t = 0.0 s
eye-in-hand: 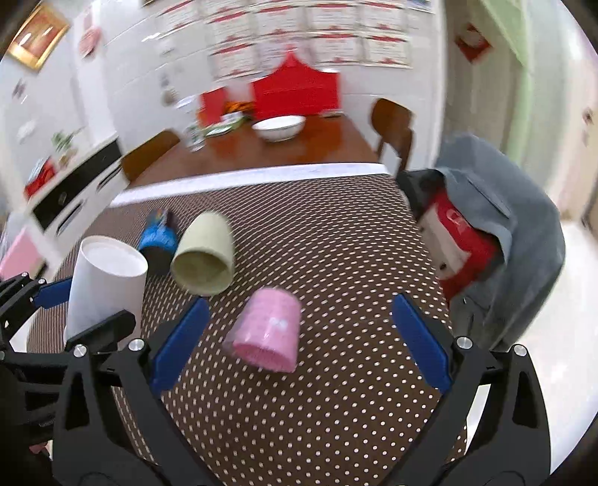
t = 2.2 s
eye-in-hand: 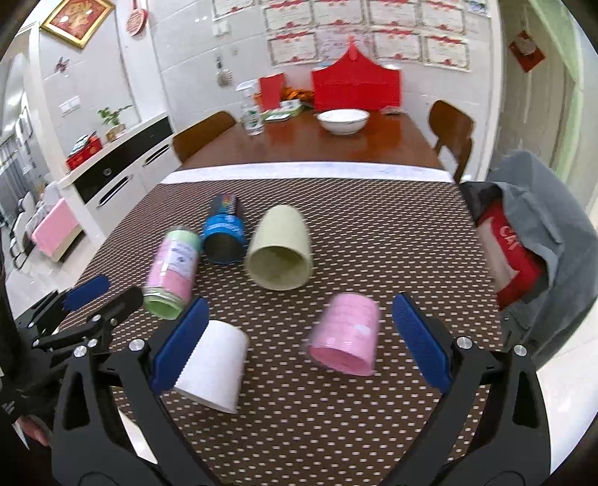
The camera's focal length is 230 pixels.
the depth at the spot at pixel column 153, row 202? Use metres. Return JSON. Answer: {"answer_m": 0.542}
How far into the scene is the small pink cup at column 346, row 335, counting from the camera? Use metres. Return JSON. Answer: {"answer_m": 0.186}
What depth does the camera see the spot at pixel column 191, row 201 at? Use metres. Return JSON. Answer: {"answer_m": 0.504}
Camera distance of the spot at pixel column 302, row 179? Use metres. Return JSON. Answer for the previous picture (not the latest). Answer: {"answer_m": 0.480}
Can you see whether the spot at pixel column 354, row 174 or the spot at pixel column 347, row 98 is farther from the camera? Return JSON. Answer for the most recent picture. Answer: {"answer": "spot at pixel column 347, row 98"}
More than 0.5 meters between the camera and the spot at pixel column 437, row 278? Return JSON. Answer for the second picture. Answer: {"answer": false}
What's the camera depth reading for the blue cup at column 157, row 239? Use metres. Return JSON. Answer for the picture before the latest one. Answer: {"answer_m": 0.292}
